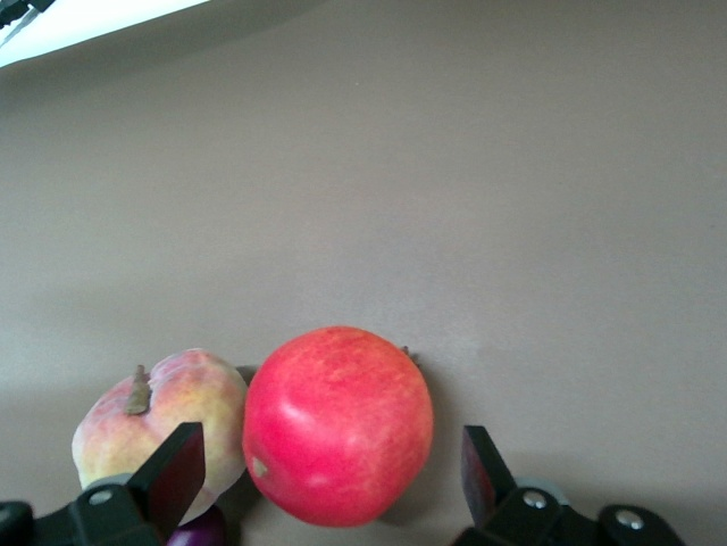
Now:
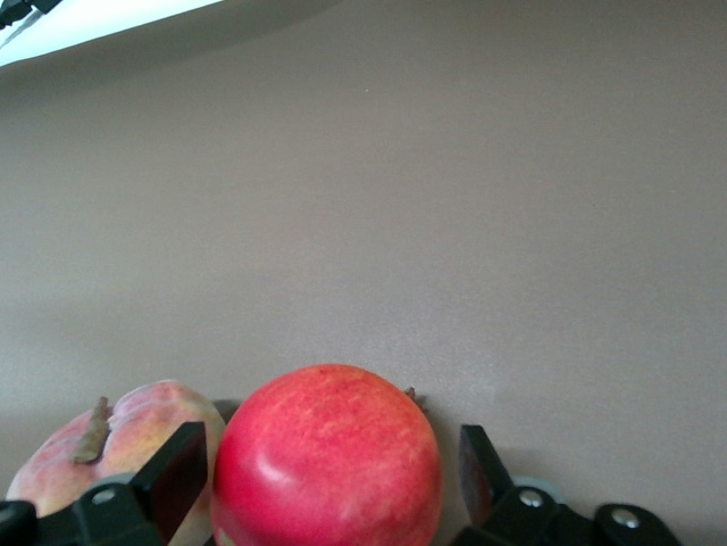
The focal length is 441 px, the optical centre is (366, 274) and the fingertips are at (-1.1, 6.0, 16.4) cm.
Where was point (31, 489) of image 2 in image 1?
[95, 436]
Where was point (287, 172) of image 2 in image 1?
[287, 162]
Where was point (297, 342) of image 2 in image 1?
[303, 314]
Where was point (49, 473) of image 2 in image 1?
[108, 423]
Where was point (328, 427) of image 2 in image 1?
[337, 373]
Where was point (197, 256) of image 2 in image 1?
[208, 241]
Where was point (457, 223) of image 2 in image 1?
[441, 203]
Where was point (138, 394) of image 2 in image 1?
[171, 360]
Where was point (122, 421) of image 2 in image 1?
[161, 382]
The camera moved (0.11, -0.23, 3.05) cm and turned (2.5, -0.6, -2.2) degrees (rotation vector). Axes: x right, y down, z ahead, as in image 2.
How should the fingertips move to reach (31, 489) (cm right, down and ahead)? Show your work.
In image 1: (95, 436)
Lens distortion: small
With the camera's turn undone = (95, 436) rotated by (-2.5, 0.6, 2.2) degrees = (90, 446)
Disparity in x = 90 − 31 = 59 px
Pixels from centre = 90 − 366 = -276 px
Depth = (focal length × move right − pixels from centre × move ahead) ÷ disparity = (441 × 0.11 − (-276) × 3.05) ÷ 59 = (48.51 − (-841.8)) ÷ 59 = 890.31 ÷ 59 = 15.1 cm
Right of the camera = (x − centre x) × depth ÷ focal length = (31 − 366) × 15.1 ÷ 441 = -11.5 cm
Down from the camera = (y − centre y) × depth ÷ focal length = (489 − 274) × 15.1 ÷ 441 = 7.4 cm
Offset = (right, down, depth) − fingertips = (-11.5, 7.4, 15.1) − (-1.1, 6.0, 16.4) = (-10.4, 1.4, -1.3) cm
Between the fingers? no
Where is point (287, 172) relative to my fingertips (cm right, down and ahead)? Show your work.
In image 1: (287, 162)
Lens distortion: small
With the camera's turn undone = (287, 162) rotated by (-2.5, 0.6, 2.2) degrees = (296, 180)
Disparity in x = 296 − 287 = 9 px, too small to triangulate
Estimated depth ≈ 27.1 cm
Right of the camera = (x − centre x) × depth ÷ focal length = (287 − 366) × 27.1 ÷ 441 = -4.9 cm
Down from the camera = (y − centre y) × depth ÷ focal length = (172 − 274) × 27.1 ÷ 441 = -6.3 cm
Offset = (right, down, depth) − fingertips = (-4.9, -6.3, 27.1) − (-1.1, 6.0, 16.4) = (-3.8, -12.3, 10.7) cm
Between the fingers? no
